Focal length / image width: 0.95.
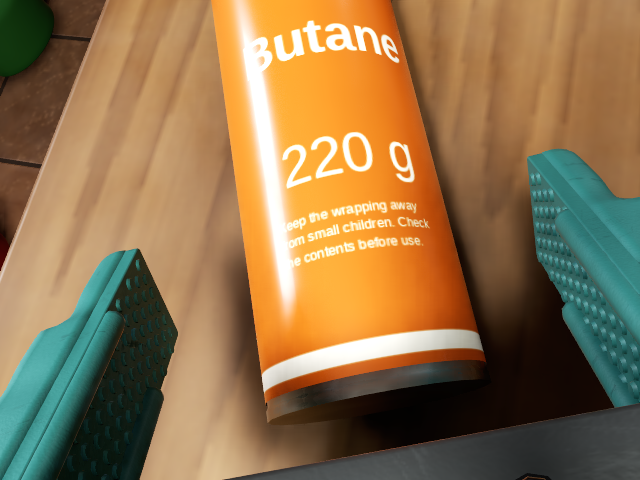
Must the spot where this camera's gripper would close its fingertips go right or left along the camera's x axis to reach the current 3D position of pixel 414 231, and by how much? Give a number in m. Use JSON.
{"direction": "right", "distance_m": 0.020}

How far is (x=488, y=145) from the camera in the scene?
0.227 m

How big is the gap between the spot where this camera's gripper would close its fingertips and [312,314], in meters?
0.018

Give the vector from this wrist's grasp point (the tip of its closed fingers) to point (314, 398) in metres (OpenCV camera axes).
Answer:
(-0.006, 0.036, -0.003)

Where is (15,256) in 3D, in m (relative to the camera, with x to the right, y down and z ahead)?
(-0.124, 0.007, 0.250)

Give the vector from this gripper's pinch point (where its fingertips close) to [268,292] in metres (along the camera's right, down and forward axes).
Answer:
(-0.019, 0.012, 0.014)

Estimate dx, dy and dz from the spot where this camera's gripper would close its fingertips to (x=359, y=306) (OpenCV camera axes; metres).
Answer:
(0.005, 0.014, -0.001)

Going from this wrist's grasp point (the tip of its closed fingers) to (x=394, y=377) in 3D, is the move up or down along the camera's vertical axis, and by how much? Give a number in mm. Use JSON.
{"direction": "down", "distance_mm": 30}

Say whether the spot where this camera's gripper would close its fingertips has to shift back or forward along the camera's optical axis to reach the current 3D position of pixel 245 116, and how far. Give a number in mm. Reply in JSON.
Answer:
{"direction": "forward", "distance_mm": 32}

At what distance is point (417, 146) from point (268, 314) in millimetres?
65

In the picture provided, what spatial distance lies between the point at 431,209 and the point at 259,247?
0.162ft

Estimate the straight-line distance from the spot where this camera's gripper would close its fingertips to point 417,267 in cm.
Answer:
2.2

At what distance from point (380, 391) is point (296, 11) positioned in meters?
0.114

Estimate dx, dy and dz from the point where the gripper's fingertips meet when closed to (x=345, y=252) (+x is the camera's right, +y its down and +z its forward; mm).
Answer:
(2, 0, 4)

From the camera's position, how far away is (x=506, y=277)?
8.29 inches

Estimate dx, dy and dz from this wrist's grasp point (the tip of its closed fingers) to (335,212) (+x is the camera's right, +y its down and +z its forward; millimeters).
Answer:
(-1, -10, 8)

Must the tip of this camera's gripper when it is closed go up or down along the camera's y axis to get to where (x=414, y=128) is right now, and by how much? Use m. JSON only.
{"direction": "up", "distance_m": 0.036}

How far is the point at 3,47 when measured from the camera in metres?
1.396

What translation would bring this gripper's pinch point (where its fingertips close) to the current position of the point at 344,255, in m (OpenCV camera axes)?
(0.002, 0.001, 0.004)

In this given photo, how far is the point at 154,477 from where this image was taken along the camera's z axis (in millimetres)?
211
